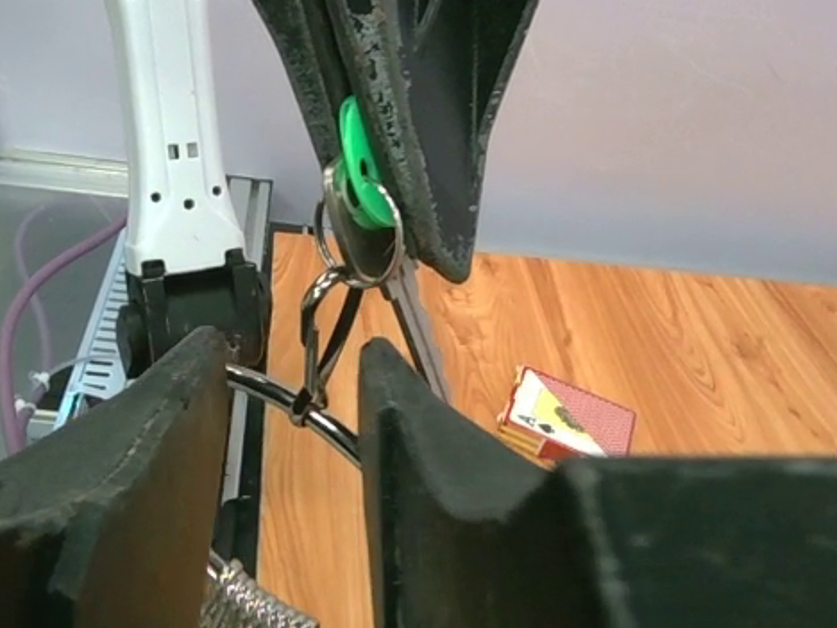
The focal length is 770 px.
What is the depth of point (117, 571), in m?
0.074
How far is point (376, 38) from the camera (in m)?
0.114
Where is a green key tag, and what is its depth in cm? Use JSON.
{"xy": [358, 179], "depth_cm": 12.2}
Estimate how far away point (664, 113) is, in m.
0.727
